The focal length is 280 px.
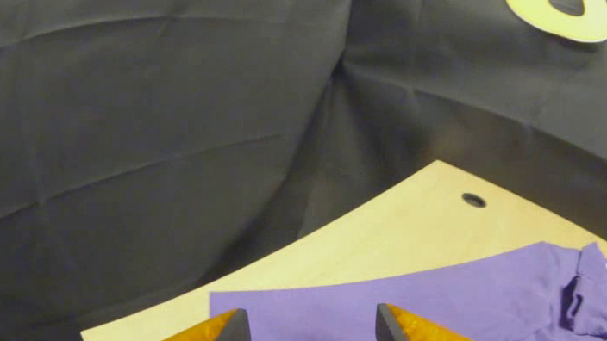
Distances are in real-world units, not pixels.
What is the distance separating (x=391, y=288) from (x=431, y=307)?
5.4 centimetres

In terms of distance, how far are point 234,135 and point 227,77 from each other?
0.181 meters

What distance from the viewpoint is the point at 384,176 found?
2.905 ft

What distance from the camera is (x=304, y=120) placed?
0.888 meters

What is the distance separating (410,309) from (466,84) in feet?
2.107

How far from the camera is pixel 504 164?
564mm

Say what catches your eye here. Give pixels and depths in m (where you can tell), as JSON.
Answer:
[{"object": "purple long-sleeved shirt", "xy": [536, 302]}, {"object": "wooden table", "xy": [398, 233], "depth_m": 0.372}]

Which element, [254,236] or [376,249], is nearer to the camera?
[376,249]

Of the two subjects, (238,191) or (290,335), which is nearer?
(290,335)

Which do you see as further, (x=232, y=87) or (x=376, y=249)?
(x=232, y=87)

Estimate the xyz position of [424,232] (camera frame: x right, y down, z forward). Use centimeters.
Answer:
(18.3, 10.5, 37.8)

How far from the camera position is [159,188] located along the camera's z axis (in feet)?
2.008

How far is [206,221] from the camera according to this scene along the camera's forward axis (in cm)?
74.4

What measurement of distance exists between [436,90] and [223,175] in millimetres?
650

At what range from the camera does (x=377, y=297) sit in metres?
0.256

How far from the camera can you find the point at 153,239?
63.5 centimetres

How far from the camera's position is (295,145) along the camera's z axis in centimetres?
89.6

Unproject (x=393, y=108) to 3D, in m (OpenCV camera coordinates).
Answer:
(0.274, -0.221, 0.796)
